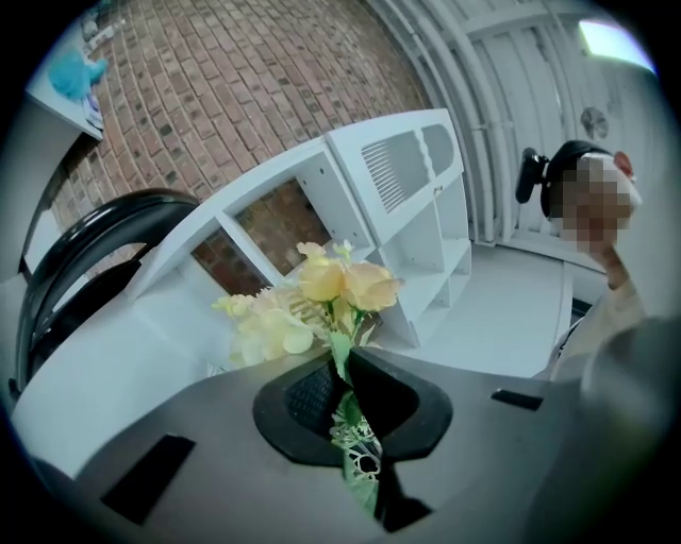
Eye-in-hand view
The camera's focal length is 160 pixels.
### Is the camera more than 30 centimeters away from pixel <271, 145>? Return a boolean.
True

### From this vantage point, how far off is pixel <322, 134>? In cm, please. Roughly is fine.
Approx. 53 centimeters.

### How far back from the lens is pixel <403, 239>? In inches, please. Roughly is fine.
Approx. 31 inches.

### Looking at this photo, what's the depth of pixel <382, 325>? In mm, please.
Approx. 1005 millimeters.

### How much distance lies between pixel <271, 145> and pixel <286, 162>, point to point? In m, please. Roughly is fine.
Approx. 0.35 meters.

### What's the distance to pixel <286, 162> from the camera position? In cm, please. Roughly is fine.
Approx. 25 centimeters.

